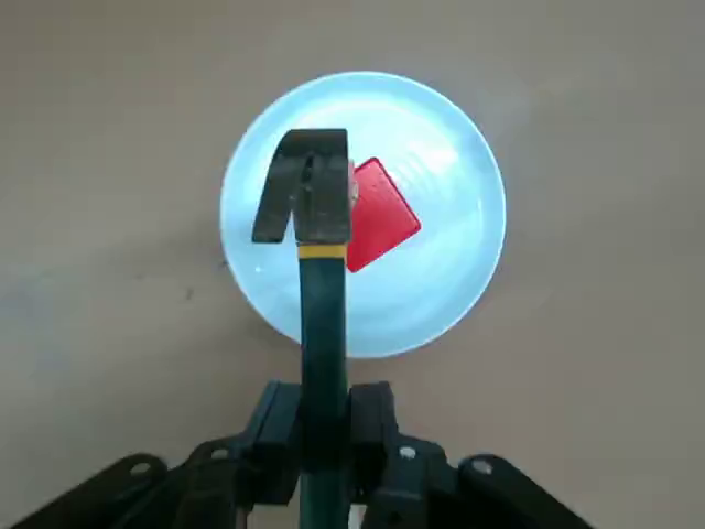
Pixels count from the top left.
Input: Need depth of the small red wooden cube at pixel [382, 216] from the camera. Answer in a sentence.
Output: I'd estimate 246 mm.
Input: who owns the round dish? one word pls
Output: Unknown
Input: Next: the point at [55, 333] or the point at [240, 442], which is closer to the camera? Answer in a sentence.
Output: The point at [240, 442] is nearer.
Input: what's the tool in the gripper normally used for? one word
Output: Hammering
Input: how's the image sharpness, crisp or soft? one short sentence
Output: The image looks a bit soft and blurry.
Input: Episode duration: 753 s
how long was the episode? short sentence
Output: The episode lasted 753 s.
